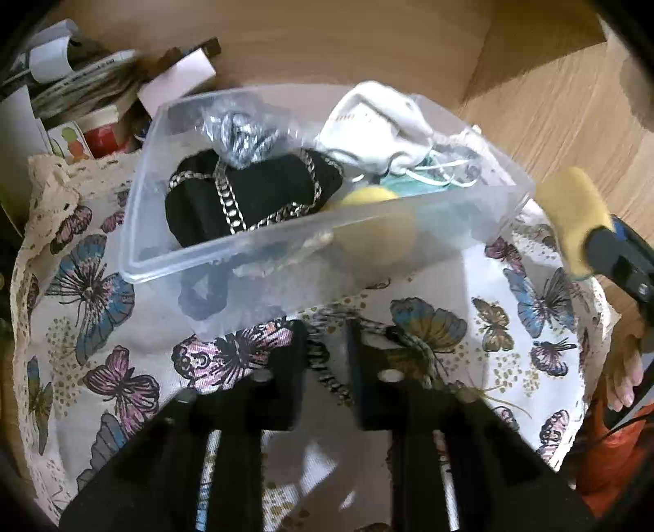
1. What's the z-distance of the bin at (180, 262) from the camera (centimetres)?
It's 6.2 centimetres away.
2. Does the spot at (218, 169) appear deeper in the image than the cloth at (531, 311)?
Nope.
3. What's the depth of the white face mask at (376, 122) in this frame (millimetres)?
The white face mask at (376, 122) sits about 143 millimetres away.
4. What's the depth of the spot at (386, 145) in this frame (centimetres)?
14.9 centimetres, roughly.
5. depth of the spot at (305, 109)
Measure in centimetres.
It's 19.4 centimetres away.
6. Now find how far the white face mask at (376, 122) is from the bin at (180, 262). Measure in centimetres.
About 14.3 centimetres, straight-line.
